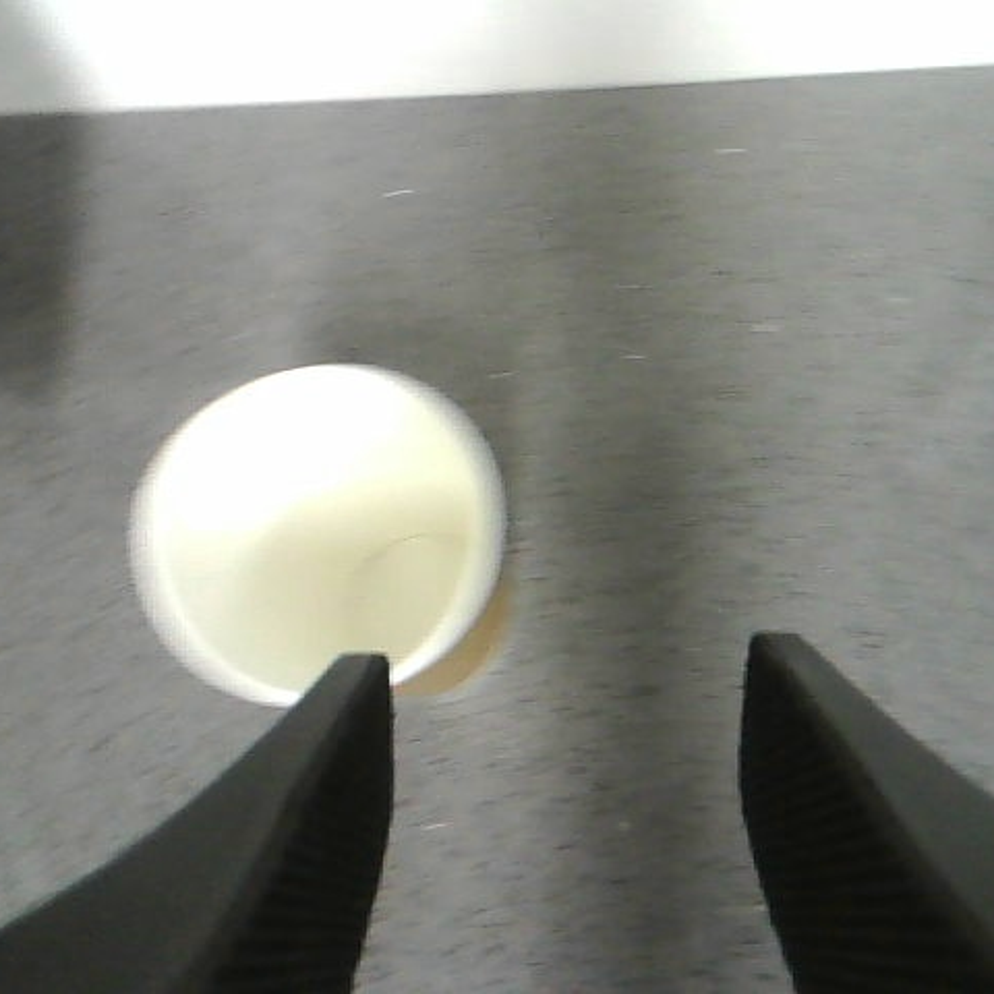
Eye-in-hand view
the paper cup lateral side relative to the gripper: left
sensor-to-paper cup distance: 0.316 m
